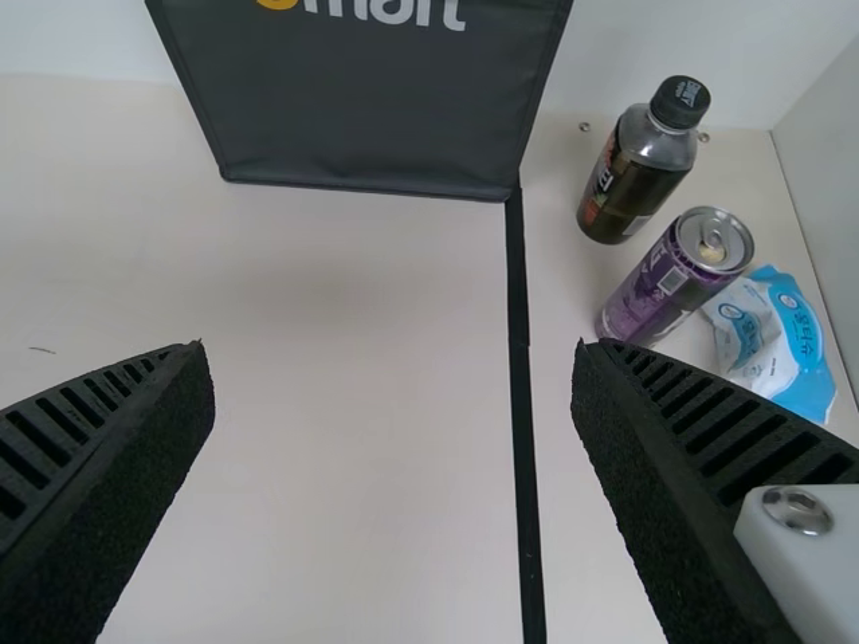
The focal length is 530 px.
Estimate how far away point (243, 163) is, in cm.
51.1
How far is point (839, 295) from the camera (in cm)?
50.5
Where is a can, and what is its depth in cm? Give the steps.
Pixel: (705, 248)
Opposite edges: (645, 255), (697, 306)
Size in pixels = sqrt((697 - 645)**2 + (306 - 255)**2) = 73 px
True size ~ 5.1 cm
Distance from the camera = focal length * true size / size in pixels = 530 * 5.1 / 73 = 37.0 cm
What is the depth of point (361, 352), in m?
0.461
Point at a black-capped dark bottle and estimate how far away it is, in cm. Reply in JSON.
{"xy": [646, 160], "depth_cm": 42.1}
